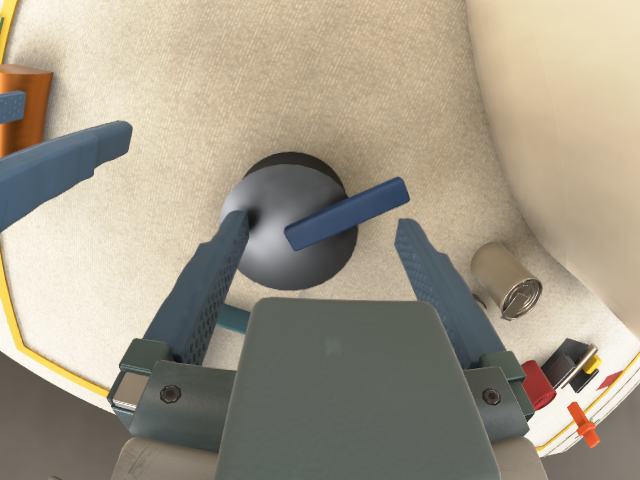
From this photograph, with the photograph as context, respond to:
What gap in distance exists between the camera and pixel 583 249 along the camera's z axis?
0.14 m

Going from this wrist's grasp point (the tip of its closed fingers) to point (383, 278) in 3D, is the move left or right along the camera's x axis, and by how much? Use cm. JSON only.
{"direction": "right", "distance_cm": 4.9}

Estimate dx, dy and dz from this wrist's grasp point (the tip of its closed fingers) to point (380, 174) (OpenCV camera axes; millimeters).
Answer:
(39, -38, 37)

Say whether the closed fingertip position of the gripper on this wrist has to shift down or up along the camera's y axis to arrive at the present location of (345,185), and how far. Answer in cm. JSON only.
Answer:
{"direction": "up", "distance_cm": 3.0}

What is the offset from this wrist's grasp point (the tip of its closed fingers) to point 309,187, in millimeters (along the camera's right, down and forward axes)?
(-7, -21, -7)

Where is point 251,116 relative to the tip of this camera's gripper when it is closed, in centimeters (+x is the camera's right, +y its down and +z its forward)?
(-4.5, -7.2, 1.6)

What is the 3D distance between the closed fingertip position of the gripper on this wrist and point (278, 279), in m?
0.04

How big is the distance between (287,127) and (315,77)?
37mm

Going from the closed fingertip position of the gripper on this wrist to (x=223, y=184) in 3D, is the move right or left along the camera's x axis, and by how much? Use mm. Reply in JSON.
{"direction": "left", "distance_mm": 67}

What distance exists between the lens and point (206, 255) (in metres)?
0.12

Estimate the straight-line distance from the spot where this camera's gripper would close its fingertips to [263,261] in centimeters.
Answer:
4.0

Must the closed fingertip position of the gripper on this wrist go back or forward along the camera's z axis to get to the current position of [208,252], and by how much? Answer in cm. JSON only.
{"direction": "back", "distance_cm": 4.7}

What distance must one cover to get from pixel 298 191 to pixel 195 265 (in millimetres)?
70

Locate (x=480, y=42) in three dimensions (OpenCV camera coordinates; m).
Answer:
(0.102, -0.126, 0.154)

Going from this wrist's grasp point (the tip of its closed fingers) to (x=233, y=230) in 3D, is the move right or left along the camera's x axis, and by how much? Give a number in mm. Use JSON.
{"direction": "left", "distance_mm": 42}

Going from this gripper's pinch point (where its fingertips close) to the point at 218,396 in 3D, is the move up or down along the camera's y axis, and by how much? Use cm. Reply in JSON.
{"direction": "down", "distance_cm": 3.7}

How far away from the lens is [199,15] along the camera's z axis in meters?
0.15

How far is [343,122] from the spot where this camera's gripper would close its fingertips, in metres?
0.07

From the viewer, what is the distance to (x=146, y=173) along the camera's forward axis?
19.7 centimetres

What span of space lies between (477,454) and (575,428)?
88.9cm
